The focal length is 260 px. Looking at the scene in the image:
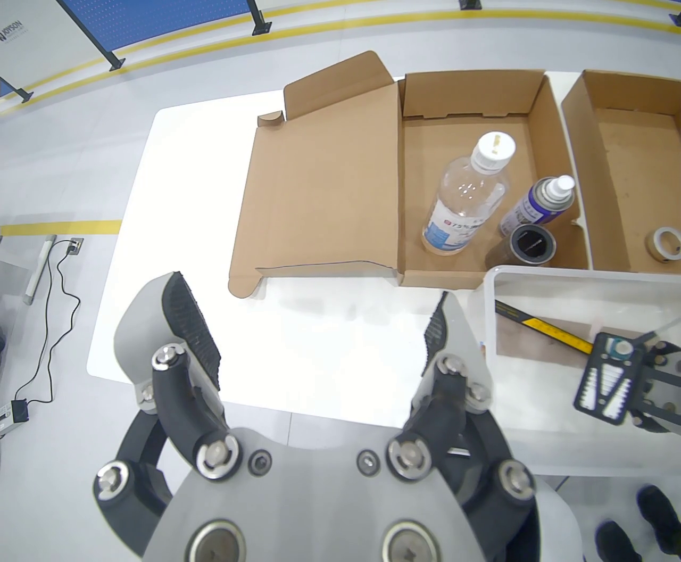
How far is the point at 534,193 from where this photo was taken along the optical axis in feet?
0.909

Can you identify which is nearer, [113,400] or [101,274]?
[113,400]

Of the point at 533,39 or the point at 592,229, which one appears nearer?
the point at 592,229

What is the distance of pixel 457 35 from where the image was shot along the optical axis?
142.2 cm

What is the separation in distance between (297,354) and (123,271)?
389 mm

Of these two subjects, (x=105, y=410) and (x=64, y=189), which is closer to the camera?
(x=105, y=410)

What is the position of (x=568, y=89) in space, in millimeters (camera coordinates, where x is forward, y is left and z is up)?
(391, -423, 334)

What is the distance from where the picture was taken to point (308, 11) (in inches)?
69.21

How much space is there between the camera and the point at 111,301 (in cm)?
47.2

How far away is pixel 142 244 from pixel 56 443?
1.622 metres

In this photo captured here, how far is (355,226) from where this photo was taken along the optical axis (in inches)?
13.90

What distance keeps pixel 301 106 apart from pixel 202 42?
240.3cm

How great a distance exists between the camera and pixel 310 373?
370mm

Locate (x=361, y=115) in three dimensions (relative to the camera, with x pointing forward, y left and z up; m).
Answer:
(0.396, -0.062, 0.267)

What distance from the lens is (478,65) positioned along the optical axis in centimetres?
133.9

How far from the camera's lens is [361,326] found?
37.2 centimetres

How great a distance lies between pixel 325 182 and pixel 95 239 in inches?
73.28
